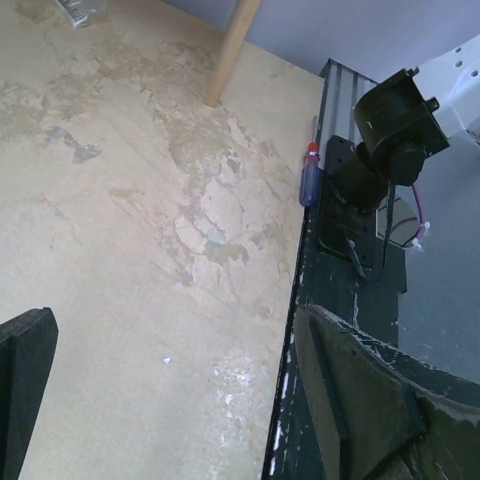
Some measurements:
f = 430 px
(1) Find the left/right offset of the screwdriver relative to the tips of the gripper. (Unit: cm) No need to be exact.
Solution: 14cm to the right
